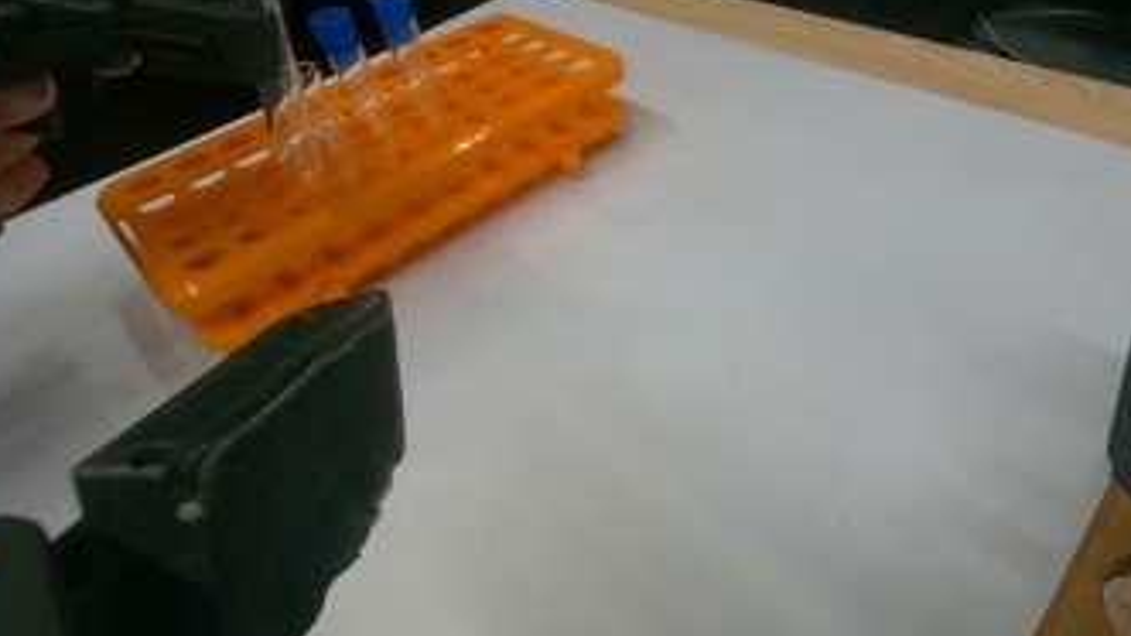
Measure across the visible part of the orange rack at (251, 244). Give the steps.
Physical size ≈ 24.0 cm
Edges: (144, 278), (613, 55)
Apparent size = √((613 - 144)² + (278 - 55)²) = 519 px
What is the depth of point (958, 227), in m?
0.335
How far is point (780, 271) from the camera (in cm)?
32.8
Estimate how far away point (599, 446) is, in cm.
27.0
